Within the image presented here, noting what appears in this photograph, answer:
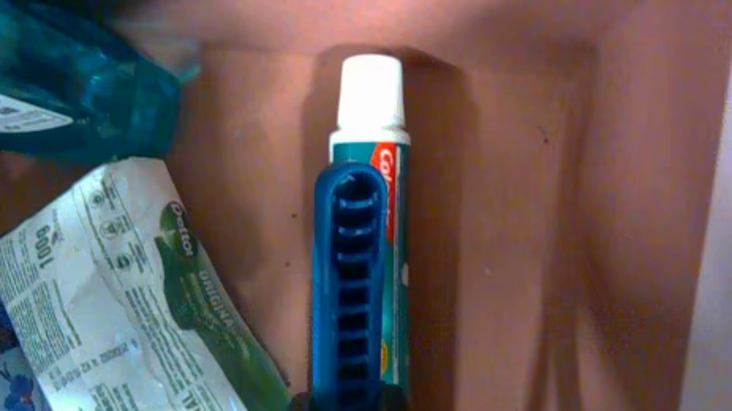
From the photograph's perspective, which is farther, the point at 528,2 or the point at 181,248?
the point at 181,248

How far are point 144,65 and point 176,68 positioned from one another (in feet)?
0.053

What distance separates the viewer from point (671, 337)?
0.242 feet

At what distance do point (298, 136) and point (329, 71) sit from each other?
0.071 feet

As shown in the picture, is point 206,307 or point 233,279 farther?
point 233,279

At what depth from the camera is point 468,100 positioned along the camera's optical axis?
0.153 m

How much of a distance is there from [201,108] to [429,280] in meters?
0.087

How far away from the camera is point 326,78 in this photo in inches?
6.13

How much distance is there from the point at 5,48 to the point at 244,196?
0.240 ft

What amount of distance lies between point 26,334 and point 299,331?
0.243 ft

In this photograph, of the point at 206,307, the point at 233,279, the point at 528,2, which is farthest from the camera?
the point at 233,279

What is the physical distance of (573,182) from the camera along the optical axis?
5.63 inches

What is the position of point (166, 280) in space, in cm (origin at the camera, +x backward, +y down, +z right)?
(-12.9, 1.9, -5.2)

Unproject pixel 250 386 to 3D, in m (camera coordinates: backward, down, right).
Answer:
(-0.124, 0.045, -0.029)

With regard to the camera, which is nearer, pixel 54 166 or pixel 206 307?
pixel 206 307

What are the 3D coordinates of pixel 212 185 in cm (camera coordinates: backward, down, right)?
(-15.6, -0.6, -4.8)

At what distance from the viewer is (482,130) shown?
152mm

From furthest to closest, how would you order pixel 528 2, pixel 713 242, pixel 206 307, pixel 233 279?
pixel 233 279 → pixel 206 307 → pixel 528 2 → pixel 713 242

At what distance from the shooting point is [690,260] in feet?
0.233

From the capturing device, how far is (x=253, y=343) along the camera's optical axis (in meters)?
0.137

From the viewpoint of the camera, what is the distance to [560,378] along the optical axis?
0.142 metres

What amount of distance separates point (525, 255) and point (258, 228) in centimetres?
7.9

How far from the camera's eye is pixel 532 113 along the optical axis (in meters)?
0.151
